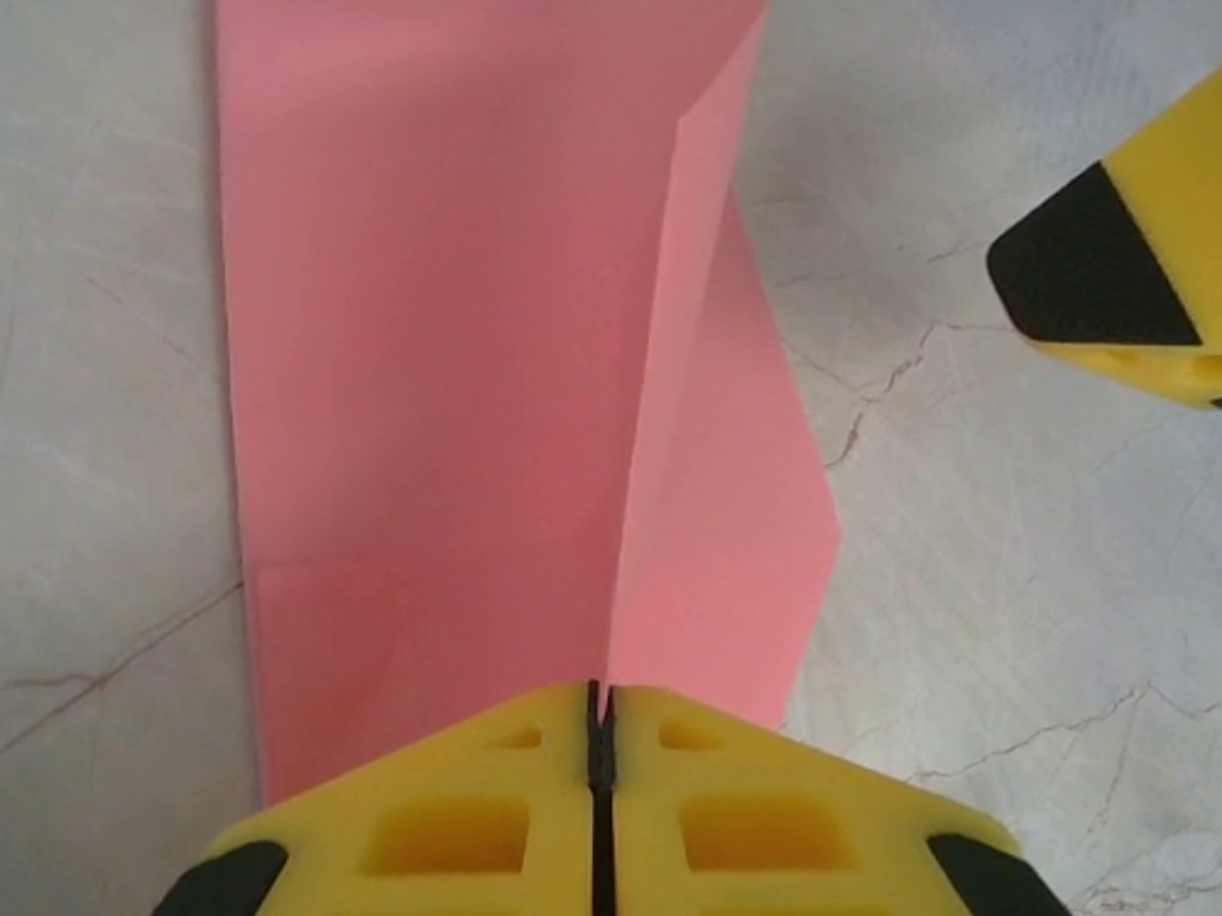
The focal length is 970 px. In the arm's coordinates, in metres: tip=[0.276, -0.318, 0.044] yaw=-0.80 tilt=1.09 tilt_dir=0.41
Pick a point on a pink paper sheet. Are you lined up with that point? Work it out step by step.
Pink paper sheet: at (527, 464)
Spot straight below the gripper: (470, 772)
Error right in the image ~ 0.006 m
Error up in the image ~ 0.040 m
Image right, in the arm's axes = (cos(yaw), sin(yaw)) = (cos(-0.80), sin(-0.80)) = (0.697, -0.717)
Image up, in the arm's axes = (-sin(yaw), cos(yaw)) = (0.717, 0.697)
Move = error right * image right + error up * image up = 0.006 * (0.697, -0.717) + 0.040 * (0.717, 0.697) = (0.033, 0.024) m
New position = tip + move = (0.276, -0.318) + (0.033, 0.024) = (0.309, -0.294) m
Length of the move = sqrt(0.033**2 + 0.024**2) = 0.041 m
Lined up (within 0.02 m)? 0.041 >= 0.02, so no
